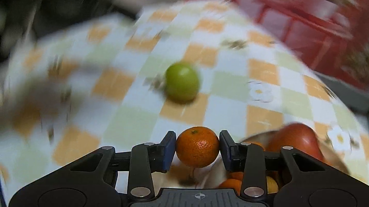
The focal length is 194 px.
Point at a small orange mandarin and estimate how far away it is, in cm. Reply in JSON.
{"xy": [197, 150], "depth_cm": 12.3}
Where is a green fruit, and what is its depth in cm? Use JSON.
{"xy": [183, 82], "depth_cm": 22.9}
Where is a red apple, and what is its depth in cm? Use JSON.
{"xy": [294, 140], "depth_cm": 15.9}
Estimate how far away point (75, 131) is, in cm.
20.2
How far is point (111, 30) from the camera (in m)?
0.350
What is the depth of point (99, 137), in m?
0.202
